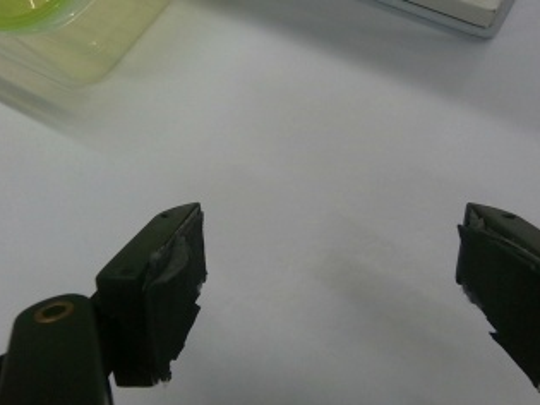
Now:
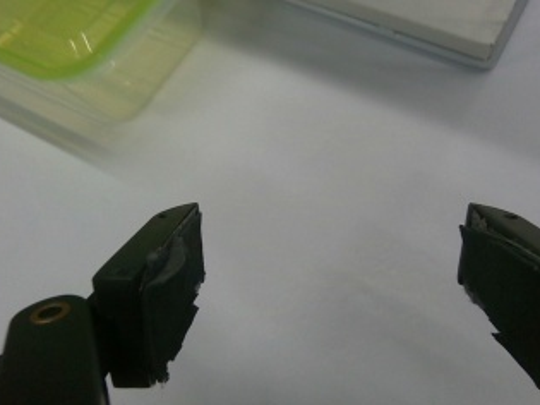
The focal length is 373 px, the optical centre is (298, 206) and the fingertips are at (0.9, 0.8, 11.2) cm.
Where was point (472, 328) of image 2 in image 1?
[468, 321]
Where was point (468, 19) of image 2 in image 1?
out of view
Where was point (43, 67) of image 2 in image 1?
out of view
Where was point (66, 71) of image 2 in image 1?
[17, 21]
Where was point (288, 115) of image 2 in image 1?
[274, 84]
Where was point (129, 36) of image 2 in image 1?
out of view
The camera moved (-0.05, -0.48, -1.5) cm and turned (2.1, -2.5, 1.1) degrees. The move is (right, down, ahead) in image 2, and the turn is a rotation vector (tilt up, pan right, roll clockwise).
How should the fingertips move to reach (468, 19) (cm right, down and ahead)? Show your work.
Same point in image 1: out of view, so can't triangulate
Estimated depth ≈ 18.8 cm
Right of the camera ≈ 8.7 cm
Down from the camera ≈ -9.5 cm
From the fingertips = (right, down, depth) - fingertips = (8.7, -9.5, 18.8) - (0.9, 0.8, 11.2) = (7.8, -10.3, 7.6) cm
Between the fingers? no
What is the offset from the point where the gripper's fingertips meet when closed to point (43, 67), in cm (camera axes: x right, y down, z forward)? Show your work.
Same point in image 1: out of view, so can't triangulate
Estimated depth ≈ 16.3 cm
Right of the camera ≈ -11.3 cm
Down from the camera ≈ -6.1 cm
From the fingertips = (right, down, depth) - fingertips = (-11.3, -6.1, 16.3) - (0.9, 0.8, 11.2) = (-12.2, -6.9, 5.1) cm
Between the fingers? no
